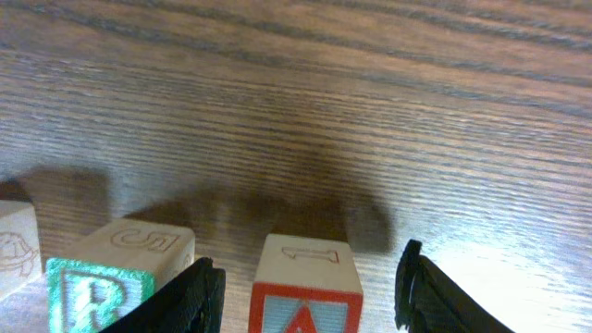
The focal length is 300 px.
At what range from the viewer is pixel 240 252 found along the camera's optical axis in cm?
11.2

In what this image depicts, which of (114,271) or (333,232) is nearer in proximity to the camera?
(114,271)

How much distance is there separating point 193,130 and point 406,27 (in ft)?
0.255

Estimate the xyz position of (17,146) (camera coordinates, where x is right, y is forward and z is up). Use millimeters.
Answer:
(-100, 108, 7)

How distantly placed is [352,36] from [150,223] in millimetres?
96

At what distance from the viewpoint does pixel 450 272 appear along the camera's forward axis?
0.360 feet

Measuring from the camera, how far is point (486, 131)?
10.0 cm

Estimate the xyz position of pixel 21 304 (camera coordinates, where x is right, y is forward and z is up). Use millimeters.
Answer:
(-110, 121, -56)

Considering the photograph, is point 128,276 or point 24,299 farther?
point 24,299

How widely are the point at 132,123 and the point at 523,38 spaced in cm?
13.2

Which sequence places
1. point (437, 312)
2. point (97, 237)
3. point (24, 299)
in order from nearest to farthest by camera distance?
point (437, 312)
point (97, 237)
point (24, 299)

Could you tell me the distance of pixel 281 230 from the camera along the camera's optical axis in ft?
0.359

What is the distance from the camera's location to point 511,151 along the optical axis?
101 mm

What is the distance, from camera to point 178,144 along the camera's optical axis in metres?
0.105

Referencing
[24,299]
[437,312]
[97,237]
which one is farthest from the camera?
[24,299]

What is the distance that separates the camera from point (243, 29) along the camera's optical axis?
3.81 inches

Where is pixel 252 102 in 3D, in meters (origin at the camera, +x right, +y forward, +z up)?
(-0.014, 0.101, 0.021)

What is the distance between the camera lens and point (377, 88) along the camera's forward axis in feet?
0.323

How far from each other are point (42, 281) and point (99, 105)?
2.99 inches

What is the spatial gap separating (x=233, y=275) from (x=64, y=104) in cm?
8.6

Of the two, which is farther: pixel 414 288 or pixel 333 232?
pixel 333 232

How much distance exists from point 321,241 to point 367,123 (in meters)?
0.044

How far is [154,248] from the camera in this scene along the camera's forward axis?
9.4 cm
